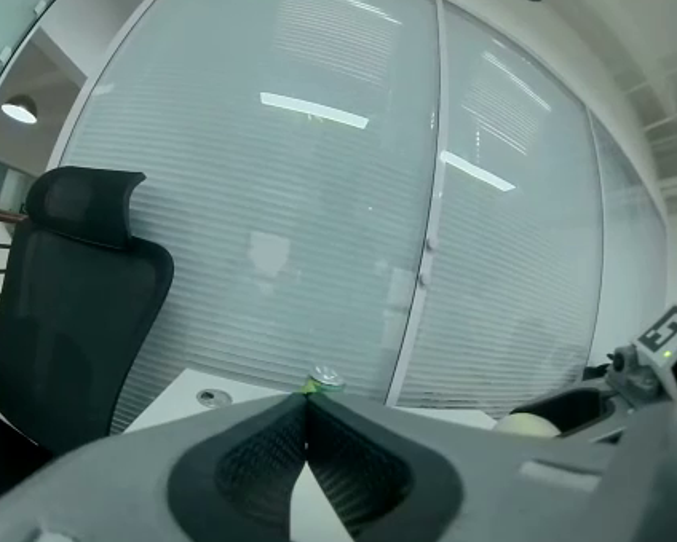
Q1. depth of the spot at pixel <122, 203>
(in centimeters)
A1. 34.0 cm

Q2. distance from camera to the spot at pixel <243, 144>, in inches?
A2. 21.1 in

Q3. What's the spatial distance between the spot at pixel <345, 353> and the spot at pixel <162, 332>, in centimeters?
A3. 46.3 cm

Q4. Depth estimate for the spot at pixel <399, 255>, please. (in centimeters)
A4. 62.1 cm

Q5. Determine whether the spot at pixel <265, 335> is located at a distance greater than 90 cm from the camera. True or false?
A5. false

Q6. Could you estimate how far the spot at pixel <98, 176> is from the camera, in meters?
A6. 0.348 m

